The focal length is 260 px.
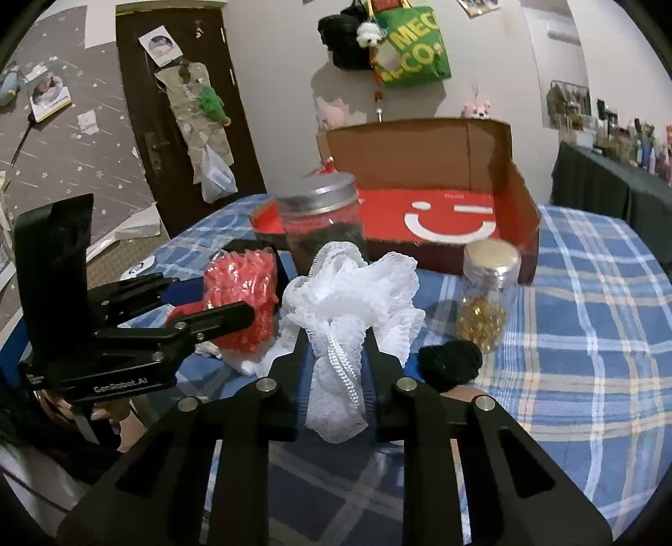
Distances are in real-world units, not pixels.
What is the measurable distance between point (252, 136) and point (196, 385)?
5.874 ft

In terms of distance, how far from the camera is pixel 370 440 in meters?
0.14

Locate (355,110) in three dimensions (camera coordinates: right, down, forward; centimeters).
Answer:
(11.5, -83.8, 119.3)

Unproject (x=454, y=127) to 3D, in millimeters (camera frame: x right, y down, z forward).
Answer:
(208, -243, 366)

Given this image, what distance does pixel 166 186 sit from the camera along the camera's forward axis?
3.694ft

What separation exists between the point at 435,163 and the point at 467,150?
0.221ft

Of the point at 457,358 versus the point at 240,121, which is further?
the point at 240,121

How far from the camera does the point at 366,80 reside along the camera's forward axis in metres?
1.06

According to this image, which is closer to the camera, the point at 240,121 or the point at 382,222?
the point at 382,222

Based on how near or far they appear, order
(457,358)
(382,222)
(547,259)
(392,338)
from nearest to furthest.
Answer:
1. (392,338)
2. (457,358)
3. (547,259)
4. (382,222)

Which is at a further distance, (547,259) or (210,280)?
(547,259)

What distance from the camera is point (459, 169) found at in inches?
15.93

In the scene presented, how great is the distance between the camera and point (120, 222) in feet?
2.91

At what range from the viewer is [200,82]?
1100 millimetres

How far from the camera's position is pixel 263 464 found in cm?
5.0

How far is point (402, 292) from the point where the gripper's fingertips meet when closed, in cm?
4.3

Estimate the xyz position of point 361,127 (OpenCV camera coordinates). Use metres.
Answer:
(0.053, -0.273, 0.448)

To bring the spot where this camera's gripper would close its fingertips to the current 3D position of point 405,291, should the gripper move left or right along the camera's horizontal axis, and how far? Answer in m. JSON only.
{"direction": "right", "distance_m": 0.037}

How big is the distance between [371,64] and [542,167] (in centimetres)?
93.1

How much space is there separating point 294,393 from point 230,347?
119mm

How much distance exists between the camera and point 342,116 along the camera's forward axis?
1193 mm

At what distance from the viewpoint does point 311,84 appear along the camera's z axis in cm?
119.4

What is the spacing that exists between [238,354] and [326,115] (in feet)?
4.37

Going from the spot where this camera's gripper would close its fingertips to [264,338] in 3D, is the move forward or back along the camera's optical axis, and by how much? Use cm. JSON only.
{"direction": "forward", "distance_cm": 4.1}

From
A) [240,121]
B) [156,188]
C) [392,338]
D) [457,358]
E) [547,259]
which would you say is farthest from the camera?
[240,121]

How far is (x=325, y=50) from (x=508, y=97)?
960mm

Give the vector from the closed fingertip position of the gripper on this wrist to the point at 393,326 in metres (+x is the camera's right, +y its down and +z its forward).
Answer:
(0.029, -0.007, -0.005)
